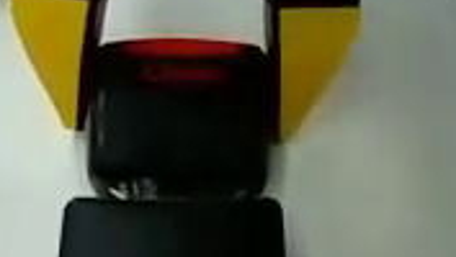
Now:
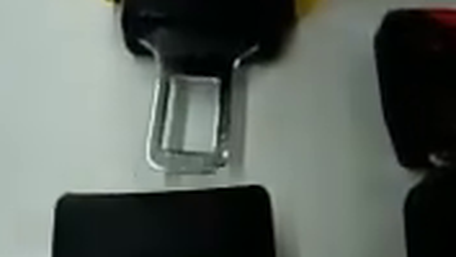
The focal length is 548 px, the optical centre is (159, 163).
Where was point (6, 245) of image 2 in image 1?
out of view
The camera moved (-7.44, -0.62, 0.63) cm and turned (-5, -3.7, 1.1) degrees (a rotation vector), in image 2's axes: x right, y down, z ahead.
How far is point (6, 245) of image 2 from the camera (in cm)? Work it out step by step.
Same point in image 1: out of view, so can't triangulate
Estimated depth: about 15.4 cm
